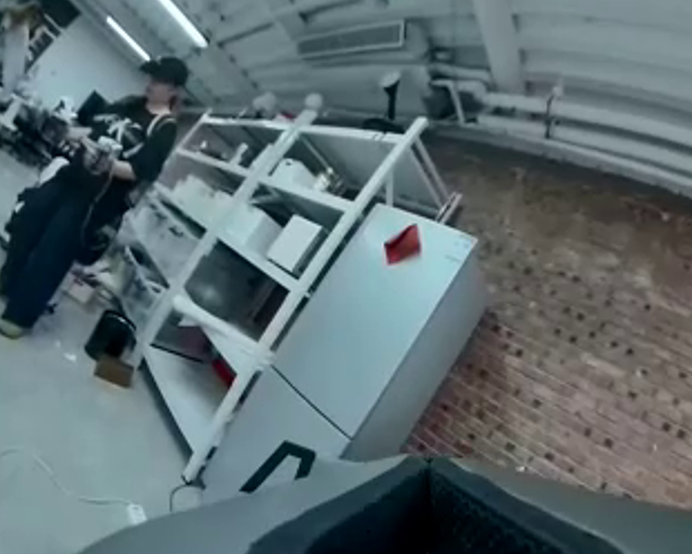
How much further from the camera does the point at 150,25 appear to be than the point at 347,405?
292 cm
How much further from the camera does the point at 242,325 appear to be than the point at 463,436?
80 cm
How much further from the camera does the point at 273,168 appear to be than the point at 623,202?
76 cm
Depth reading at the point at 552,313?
146 cm
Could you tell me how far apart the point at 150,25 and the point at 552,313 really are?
606 cm
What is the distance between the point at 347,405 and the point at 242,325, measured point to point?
127 cm
